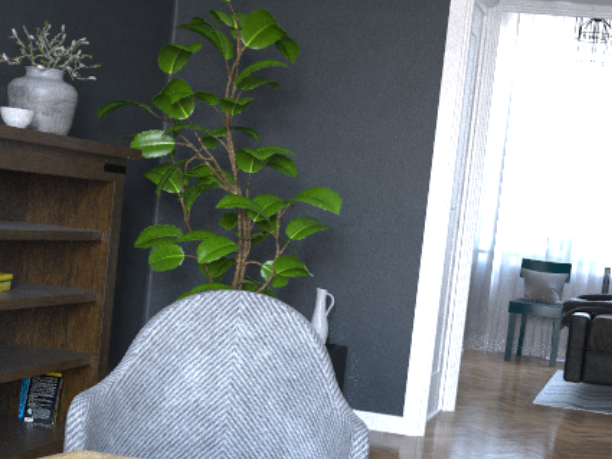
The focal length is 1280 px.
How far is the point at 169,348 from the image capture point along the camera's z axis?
9.67 ft

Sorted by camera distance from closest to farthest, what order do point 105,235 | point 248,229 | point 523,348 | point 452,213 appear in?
point 105,235 → point 248,229 → point 452,213 → point 523,348

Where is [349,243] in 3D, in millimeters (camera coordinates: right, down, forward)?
(208, 71, 6117)

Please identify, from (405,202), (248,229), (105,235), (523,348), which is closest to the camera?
(105,235)

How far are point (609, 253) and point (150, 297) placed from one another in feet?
17.7

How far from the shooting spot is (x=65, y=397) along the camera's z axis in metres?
4.98

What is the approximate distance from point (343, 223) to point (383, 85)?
0.68 m

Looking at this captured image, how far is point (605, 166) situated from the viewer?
33.5ft

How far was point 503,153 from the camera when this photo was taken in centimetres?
1044

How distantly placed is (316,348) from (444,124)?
10.5 ft

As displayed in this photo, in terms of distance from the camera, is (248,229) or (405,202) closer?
(248,229)

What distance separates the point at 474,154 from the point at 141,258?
1879mm

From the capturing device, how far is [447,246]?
6564 mm

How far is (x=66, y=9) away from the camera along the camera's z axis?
5291 millimetres

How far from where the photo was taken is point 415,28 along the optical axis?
6043 mm

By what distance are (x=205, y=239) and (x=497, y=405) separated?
2.83 metres

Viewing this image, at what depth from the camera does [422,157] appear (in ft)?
19.8

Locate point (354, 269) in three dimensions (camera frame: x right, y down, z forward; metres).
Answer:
(0.24, 0.19, 6.11)

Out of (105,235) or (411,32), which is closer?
(105,235)

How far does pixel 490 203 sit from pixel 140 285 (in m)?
4.84

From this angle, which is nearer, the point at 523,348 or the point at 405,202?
the point at 405,202

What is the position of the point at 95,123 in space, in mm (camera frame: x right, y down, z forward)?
(-909, -457, 5647)

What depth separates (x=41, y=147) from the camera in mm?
4280
